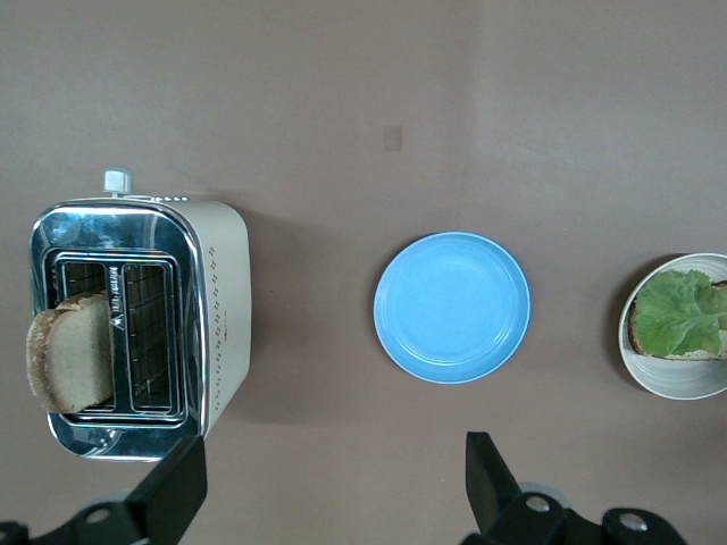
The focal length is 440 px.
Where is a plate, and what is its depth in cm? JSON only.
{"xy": [452, 295], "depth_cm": 57.0}
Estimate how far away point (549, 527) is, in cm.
9.5
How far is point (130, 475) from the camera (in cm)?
61.7
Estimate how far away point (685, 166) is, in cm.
55.2
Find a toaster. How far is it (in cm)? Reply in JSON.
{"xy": [167, 258], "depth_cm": 38.1}
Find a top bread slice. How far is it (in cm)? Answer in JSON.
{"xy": [69, 362], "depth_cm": 37.2}
